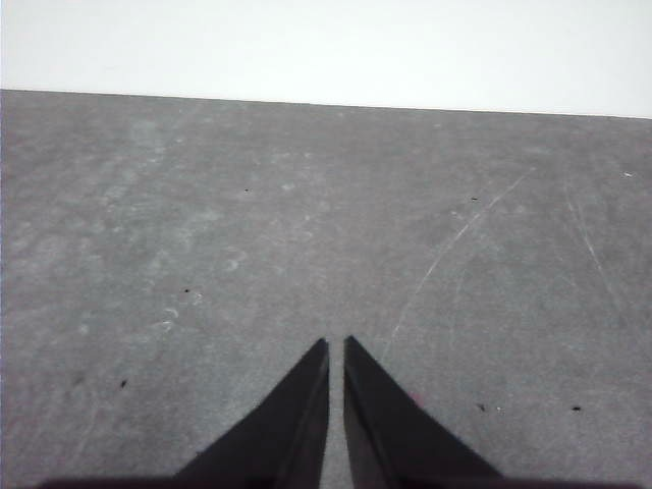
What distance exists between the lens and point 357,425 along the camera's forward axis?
0.309 ft

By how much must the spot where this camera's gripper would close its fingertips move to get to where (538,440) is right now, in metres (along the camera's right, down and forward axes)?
(0.106, 0.075, 0.120)

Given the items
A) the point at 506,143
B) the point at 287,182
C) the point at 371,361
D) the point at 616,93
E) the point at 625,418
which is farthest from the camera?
the point at 616,93

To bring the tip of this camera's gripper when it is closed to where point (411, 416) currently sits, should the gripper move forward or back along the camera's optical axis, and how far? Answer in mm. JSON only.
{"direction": "back", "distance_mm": 41}

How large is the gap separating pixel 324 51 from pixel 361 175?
28.5cm

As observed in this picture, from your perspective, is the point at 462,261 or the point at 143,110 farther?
the point at 143,110

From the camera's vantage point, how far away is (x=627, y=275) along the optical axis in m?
0.371

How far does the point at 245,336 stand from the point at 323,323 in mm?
53

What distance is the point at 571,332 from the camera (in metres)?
0.313

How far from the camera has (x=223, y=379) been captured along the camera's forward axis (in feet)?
0.881

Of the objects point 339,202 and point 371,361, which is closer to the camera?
point 371,361

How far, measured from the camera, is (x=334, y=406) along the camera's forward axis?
257 mm

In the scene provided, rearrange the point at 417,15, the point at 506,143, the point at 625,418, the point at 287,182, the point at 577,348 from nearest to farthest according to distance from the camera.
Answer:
1. the point at 625,418
2. the point at 577,348
3. the point at 287,182
4. the point at 506,143
5. the point at 417,15

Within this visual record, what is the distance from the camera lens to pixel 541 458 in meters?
0.234

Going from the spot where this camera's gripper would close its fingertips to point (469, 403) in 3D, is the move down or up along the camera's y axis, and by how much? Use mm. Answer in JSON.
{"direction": "down", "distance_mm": 61}

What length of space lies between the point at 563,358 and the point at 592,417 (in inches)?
1.73

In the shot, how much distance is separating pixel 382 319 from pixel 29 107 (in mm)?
633

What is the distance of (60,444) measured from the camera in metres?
0.230

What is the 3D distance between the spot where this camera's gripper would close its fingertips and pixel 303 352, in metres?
0.171

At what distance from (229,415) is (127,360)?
7.7 cm

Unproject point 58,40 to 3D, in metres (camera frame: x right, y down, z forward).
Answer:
(-0.418, -0.308, 0.698)

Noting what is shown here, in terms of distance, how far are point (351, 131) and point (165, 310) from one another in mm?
400

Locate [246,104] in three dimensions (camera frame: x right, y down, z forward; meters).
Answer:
(-0.137, -0.216, 0.717)

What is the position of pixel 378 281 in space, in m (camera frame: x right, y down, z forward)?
(0.034, 0.030, 0.353)

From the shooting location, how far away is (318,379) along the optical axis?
0.097 metres

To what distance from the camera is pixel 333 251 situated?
1.267 feet
